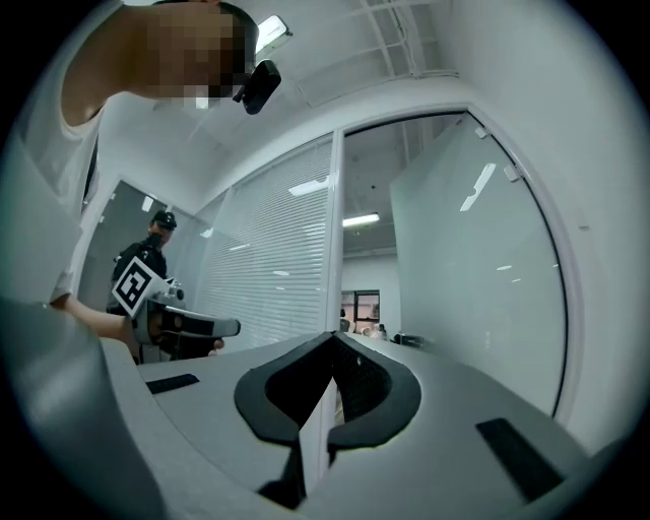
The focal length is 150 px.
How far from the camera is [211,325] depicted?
6.37 inches

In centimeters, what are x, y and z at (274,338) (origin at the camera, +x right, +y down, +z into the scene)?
(-21.7, 33.8, 58.0)

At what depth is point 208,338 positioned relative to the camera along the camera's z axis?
6.13 inches

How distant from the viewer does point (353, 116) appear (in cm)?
71.6

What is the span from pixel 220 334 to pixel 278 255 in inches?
20.94

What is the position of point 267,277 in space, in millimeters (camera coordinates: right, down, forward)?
(-271, 91, 674)

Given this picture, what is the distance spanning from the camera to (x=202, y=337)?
0.491 feet

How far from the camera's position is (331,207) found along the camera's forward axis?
0.627 m

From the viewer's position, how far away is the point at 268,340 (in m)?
0.590

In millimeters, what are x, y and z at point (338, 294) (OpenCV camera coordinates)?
(41, 123, 511)

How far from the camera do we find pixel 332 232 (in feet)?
1.949

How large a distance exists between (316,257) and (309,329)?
27.3 centimetres

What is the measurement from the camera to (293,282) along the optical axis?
24.02 inches

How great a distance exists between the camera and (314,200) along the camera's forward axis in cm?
67.4
